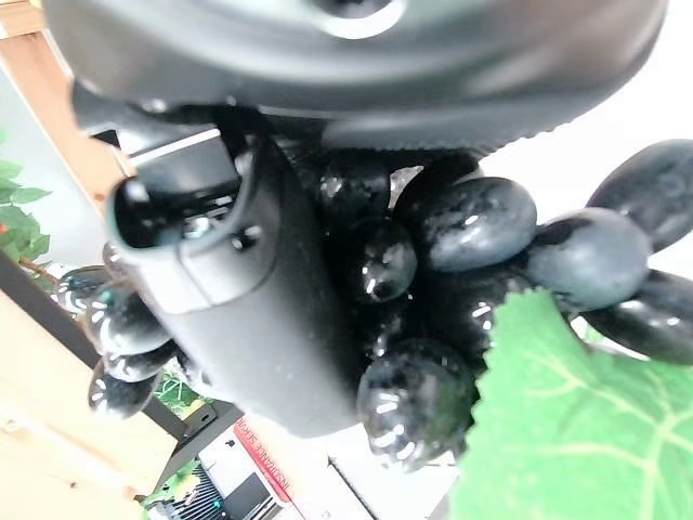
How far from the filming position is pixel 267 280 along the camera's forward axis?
0.06 metres

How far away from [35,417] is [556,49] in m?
0.33

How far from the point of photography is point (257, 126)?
0.181 ft

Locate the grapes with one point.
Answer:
(455,229)

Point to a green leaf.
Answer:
(562, 433)

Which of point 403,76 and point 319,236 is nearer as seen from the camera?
point 403,76

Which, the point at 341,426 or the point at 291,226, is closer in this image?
the point at 291,226

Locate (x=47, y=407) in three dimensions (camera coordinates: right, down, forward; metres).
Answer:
(-0.213, 0.098, 0.232)

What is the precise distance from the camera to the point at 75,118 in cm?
5.1

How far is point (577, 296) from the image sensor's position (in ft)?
0.23

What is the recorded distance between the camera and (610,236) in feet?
0.22

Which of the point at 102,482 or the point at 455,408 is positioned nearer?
the point at 455,408

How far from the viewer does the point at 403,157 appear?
7.6cm

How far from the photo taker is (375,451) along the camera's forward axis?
72 millimetres

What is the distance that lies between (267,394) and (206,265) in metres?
0.04

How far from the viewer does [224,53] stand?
0.131 feet

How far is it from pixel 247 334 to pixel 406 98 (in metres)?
0.05

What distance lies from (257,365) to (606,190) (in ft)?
0.29

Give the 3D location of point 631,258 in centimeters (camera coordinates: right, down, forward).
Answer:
(6.0, -0.2, 6.8)
